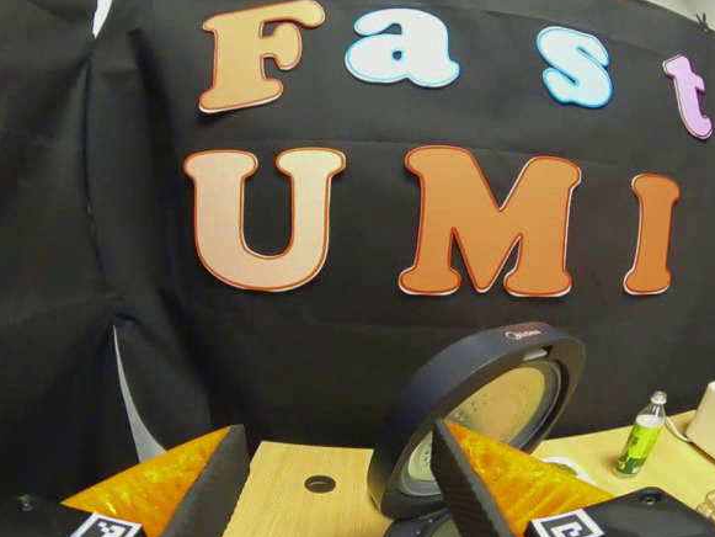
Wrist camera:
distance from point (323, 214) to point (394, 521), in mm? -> About 578 mm, straight-line.
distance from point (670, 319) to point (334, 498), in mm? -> About 882 mm, straight-line.
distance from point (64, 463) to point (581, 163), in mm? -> About 1285 mm, straight-line.
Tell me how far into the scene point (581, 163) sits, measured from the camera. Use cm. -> 69.0 cm or so.
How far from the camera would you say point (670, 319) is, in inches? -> Maybe 29.1 in.
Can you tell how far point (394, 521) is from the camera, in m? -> Close to 0.359 m.
